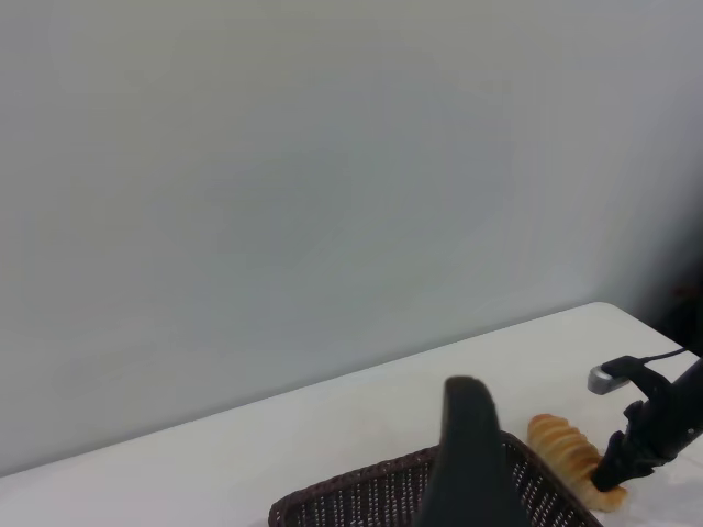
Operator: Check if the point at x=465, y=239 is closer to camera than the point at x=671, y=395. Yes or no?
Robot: No.
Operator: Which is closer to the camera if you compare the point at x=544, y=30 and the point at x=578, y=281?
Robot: point at x=544, y=30
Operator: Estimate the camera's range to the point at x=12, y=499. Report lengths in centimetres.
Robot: 82.8
